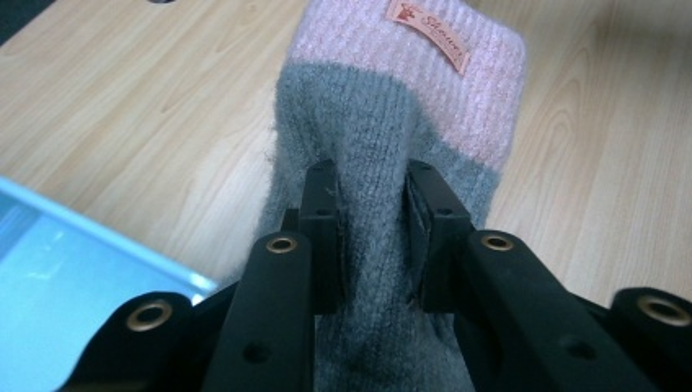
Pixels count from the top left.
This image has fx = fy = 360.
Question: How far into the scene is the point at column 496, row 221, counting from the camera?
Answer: Its depth is about 25.7 centimeters.

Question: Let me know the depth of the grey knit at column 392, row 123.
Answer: Approximately 10.1 centimeters.

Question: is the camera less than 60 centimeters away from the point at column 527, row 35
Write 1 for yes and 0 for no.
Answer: 1

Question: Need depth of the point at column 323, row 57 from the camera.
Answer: Estimated at 10.7 centimeters.

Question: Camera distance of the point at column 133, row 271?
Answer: Approximately 24.6 centimeters.

